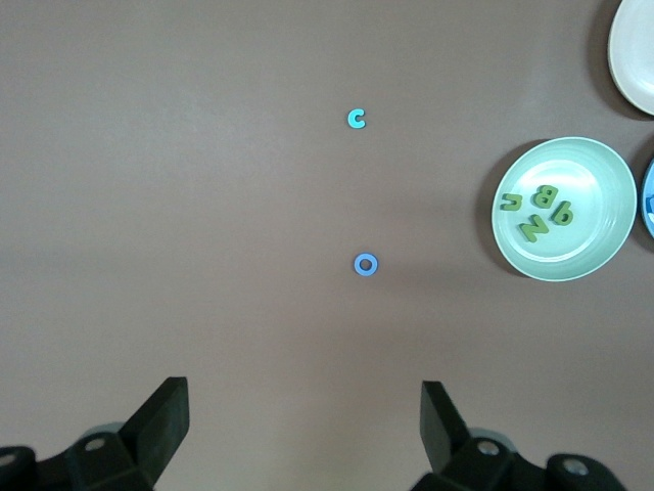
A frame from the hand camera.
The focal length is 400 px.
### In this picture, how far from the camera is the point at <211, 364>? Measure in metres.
0.608 m

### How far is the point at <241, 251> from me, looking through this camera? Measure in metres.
0.573 m

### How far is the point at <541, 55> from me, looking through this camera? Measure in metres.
0.523 m

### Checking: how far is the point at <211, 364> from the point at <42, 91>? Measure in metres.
0.446 m

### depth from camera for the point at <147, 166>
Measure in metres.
0.548 m

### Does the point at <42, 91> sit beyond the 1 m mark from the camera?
no

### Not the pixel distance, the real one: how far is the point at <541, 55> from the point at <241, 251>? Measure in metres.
0.487 m

